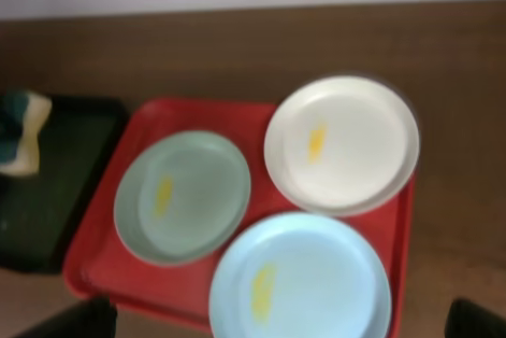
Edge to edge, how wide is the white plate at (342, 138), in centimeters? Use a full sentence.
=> The span of the white plate at (342, 138) from edge to edge is 18.6 centimeters.
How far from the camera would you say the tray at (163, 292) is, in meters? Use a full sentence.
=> The tray at (163, 292) appears at a camera distance of 0.412 meters.
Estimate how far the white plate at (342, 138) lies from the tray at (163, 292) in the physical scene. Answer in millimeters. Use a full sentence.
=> The straight-line distance between the tray at (163, 292) and the white plate at (342, 138) is 289 millimeters.
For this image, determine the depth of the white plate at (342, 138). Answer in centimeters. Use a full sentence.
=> Along the camera's viewing axis, the white plate at (342, 138) is 44.8 centimeters out.
